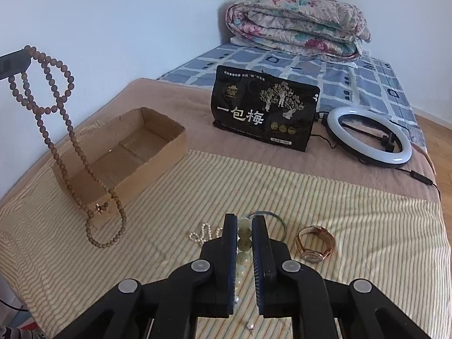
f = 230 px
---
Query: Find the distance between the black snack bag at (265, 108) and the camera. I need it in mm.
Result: 496
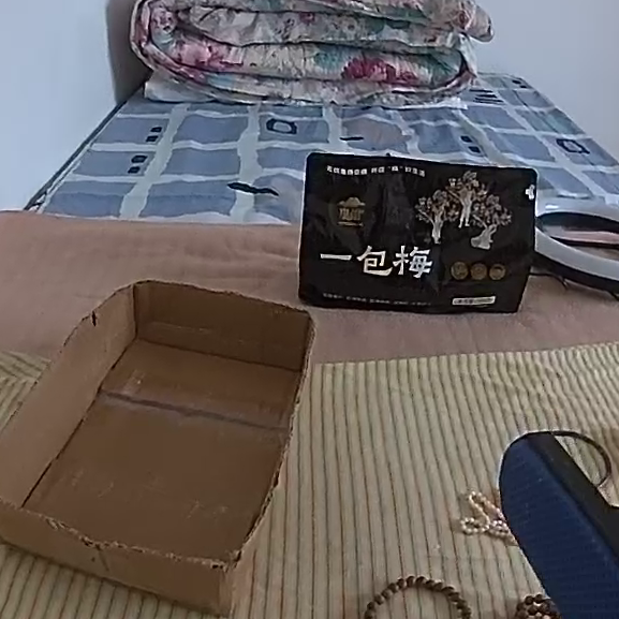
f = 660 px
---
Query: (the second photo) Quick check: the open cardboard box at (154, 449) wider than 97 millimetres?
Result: Yes.
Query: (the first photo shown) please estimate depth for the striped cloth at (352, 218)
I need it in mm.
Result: 369
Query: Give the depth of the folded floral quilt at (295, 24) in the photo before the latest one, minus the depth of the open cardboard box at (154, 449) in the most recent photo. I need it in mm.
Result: 534
